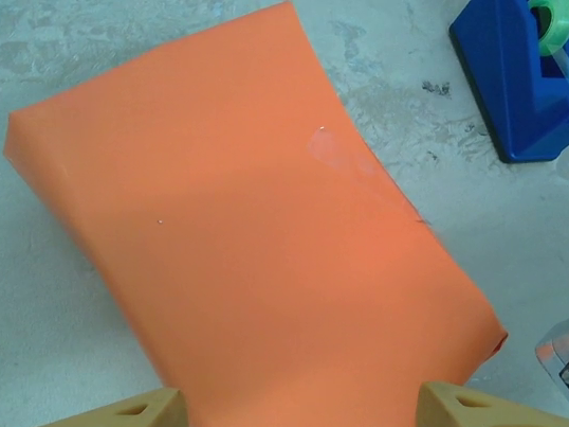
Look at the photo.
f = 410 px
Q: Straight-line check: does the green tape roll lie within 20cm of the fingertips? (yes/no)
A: no
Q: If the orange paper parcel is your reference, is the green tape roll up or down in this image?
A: up
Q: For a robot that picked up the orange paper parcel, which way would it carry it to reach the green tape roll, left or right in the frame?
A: right
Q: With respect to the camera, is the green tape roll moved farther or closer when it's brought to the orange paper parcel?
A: closer
